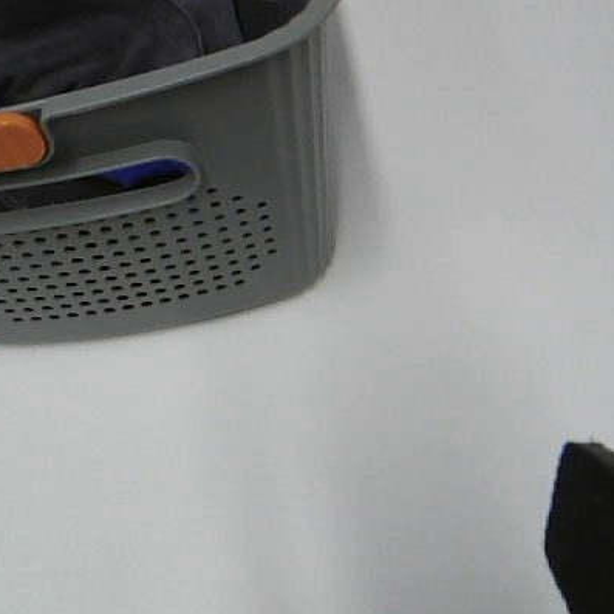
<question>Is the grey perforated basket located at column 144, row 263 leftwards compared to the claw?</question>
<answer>Yes</answer>
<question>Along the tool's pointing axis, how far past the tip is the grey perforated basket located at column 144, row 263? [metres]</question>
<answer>About 0.253 m</answer>
